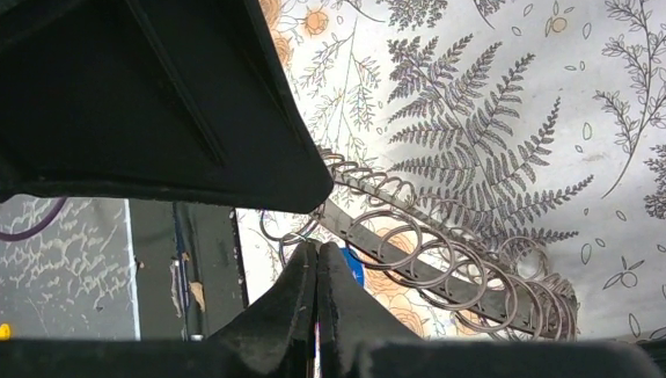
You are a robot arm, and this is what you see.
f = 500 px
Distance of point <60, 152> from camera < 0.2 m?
yes
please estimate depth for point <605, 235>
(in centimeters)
around 23.9 cm
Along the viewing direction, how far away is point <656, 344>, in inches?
around 8.1 in
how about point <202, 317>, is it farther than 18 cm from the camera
yes
